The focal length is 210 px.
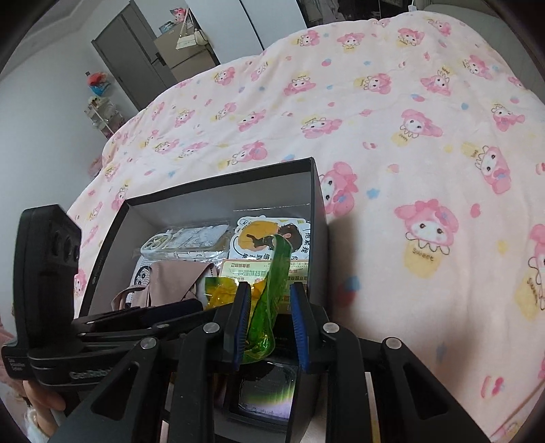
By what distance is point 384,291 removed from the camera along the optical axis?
0.535 ft

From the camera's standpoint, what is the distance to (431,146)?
8.30 inches

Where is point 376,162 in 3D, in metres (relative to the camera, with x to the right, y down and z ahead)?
(0.150, -0.099, 0.255)

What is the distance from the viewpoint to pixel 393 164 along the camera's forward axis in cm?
24.1

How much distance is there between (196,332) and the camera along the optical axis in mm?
71

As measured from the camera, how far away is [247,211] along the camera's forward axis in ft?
0.796

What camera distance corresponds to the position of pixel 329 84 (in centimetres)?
39.9

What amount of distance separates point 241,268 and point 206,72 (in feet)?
2.563

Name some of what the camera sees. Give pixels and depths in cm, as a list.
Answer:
- pink cartoon-print blanket (409, 136): 24.2 cm
- box (317, 218): 15.7 cm

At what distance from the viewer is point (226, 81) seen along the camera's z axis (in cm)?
56.3

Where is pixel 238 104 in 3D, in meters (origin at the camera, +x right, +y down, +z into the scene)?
(-0.089, -0.365, 0.512)

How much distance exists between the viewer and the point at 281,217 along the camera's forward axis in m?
0.227

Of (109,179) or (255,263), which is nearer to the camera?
(255,263)

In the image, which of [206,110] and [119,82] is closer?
[206,110]

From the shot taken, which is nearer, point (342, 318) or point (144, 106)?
point (342, 318)

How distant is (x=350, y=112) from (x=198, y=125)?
0.448 meters

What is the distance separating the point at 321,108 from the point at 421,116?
8.27 inches

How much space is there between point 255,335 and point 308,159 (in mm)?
146
